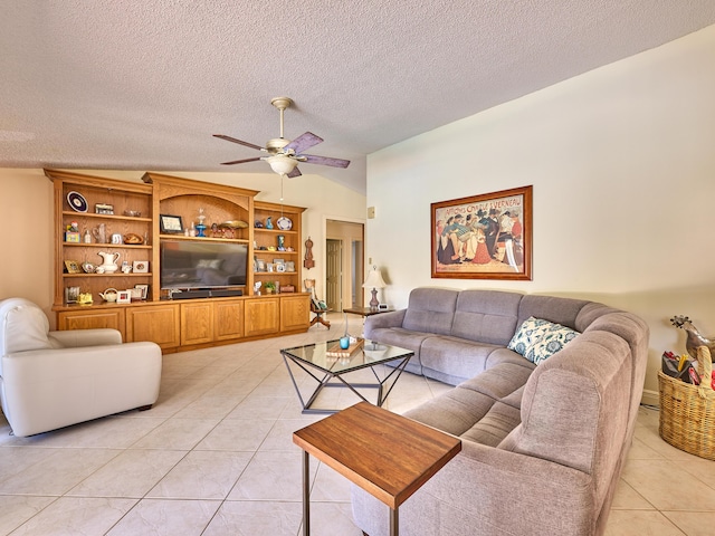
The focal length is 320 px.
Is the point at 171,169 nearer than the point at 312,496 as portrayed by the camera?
No

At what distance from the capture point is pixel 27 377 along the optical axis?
204 cm

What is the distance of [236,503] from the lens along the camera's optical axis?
1.55 m

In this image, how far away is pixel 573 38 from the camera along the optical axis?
227 cm

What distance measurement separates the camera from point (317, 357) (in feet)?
8.15

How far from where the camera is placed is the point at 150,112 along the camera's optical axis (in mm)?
2705

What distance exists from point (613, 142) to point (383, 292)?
302 cm

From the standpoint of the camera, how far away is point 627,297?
2646 mm

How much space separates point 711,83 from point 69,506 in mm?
4668

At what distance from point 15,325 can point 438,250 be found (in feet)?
12.4

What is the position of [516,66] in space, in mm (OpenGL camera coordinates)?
(1271, 1610, -2568)

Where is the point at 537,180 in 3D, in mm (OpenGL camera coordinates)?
(1767, 859, -3150)

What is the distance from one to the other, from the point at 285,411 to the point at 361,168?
420 cm

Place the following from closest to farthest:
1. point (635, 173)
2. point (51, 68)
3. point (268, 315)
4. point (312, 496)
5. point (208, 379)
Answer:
1. point (312, 496)
2. point (51, 68)
3. point (635, 173)
4. point (208, 379)
5. point (268, 315)

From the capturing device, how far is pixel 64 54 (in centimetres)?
190

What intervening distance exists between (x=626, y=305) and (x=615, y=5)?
2.13 metres

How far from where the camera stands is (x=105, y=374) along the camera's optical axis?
230cm

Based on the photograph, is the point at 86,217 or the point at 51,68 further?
the point at 86,217

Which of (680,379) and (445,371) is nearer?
(680,379)

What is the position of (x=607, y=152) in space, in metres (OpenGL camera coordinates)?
(2.13, 0.98, -2.74)

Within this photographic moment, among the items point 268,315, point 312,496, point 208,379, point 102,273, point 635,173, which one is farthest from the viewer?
point 268,315

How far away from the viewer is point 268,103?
109 inches

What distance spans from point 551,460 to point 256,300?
4.54 m
